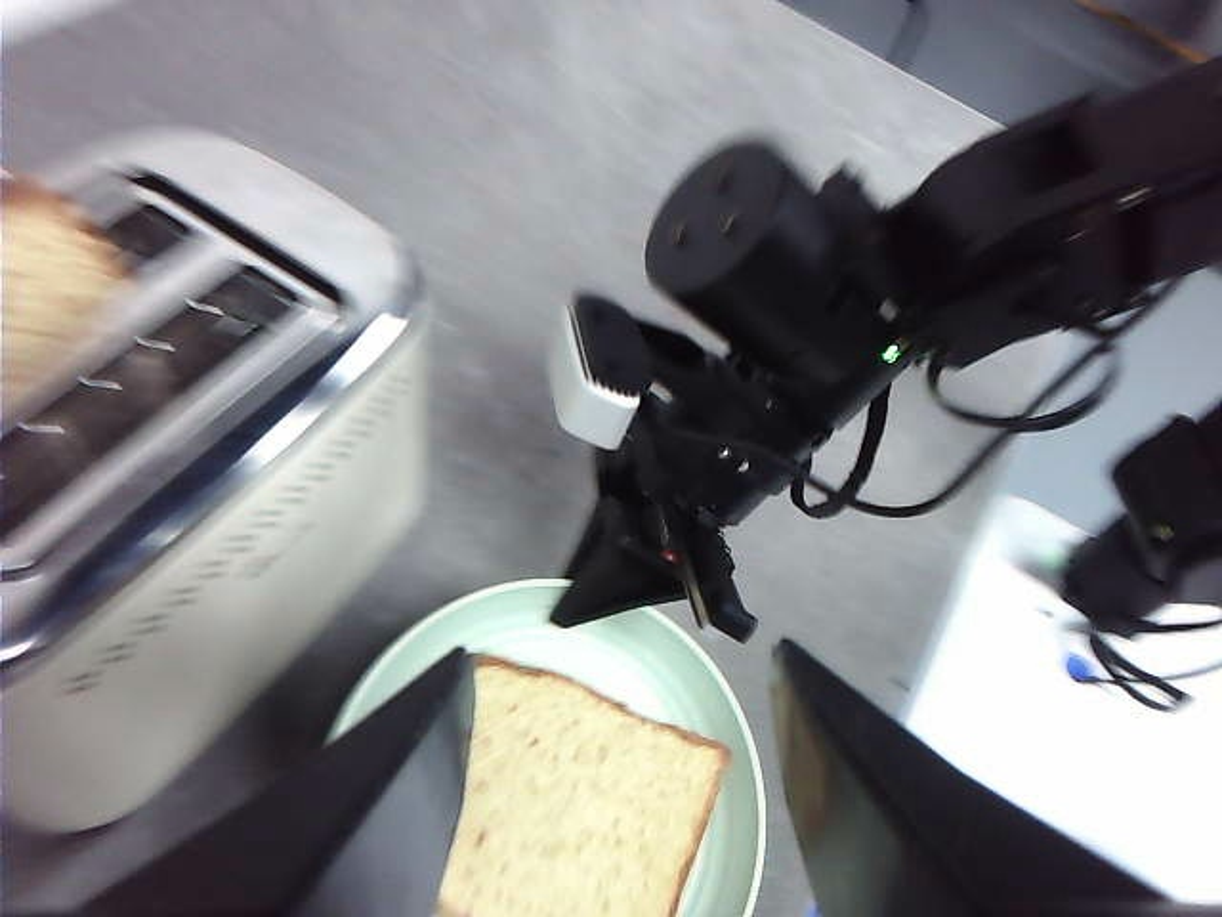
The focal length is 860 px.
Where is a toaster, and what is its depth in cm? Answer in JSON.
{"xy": [205, 486], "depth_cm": 29.4}
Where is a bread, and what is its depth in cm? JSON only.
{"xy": [587, 801], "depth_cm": 33.3}
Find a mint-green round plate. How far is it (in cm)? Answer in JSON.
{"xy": [634, 658], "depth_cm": 43.0}
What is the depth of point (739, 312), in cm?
28.1
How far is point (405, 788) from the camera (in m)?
0.093
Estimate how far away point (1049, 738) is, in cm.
50.8
